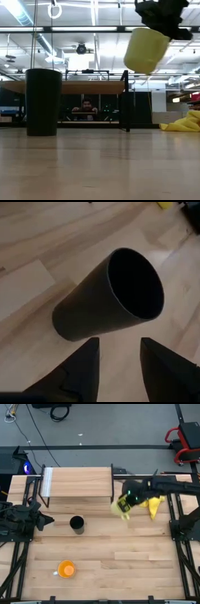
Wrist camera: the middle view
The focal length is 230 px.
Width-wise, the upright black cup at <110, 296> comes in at 6.6 centimetres.
